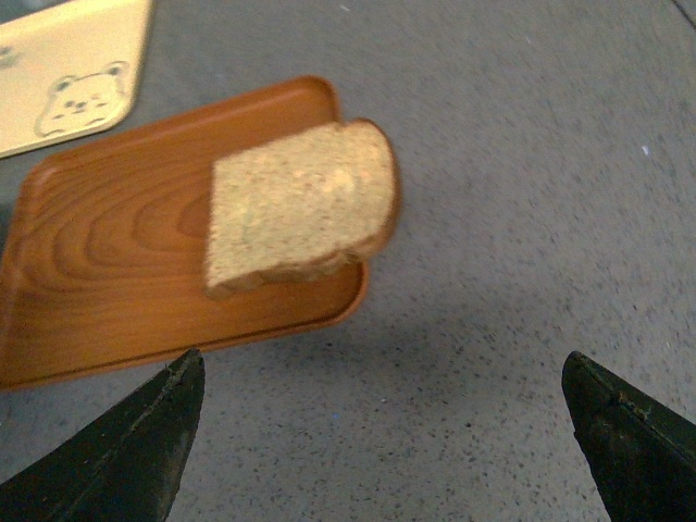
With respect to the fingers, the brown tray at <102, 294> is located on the left.
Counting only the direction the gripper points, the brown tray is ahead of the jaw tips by 206 mm.
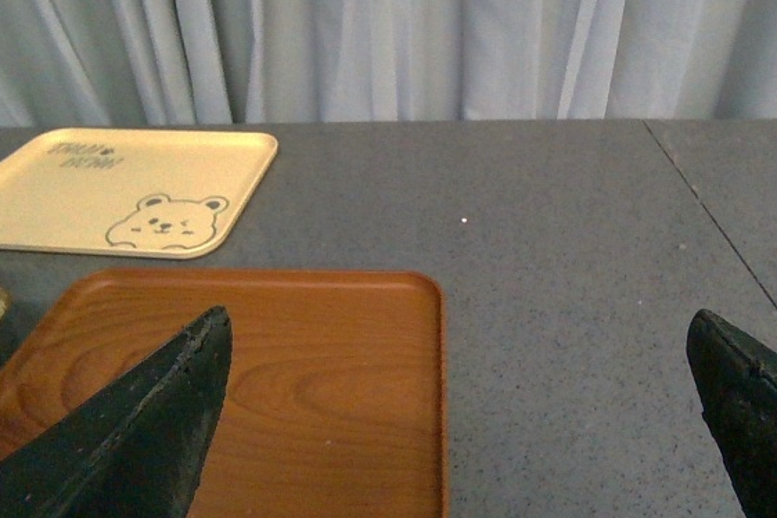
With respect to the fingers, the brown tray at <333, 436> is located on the left.
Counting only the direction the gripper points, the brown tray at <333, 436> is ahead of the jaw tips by 146 mm.
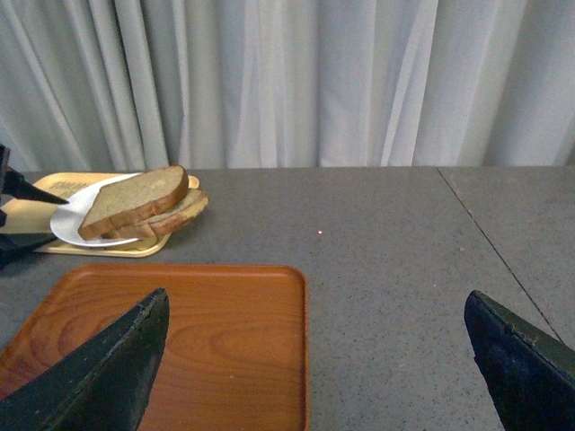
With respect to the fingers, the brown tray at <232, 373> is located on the left.
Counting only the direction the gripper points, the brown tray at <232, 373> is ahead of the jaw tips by 144 mm.
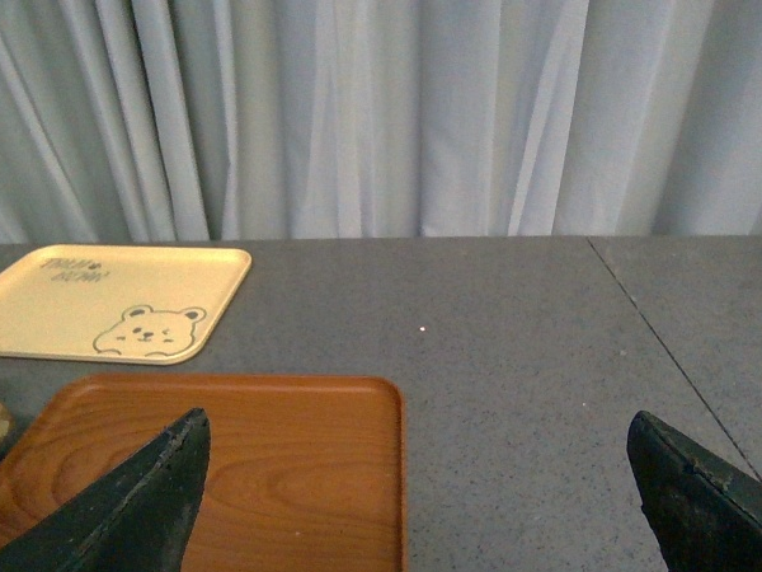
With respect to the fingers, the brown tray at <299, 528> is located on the left.
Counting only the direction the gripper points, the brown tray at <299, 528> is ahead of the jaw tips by 145 mm.
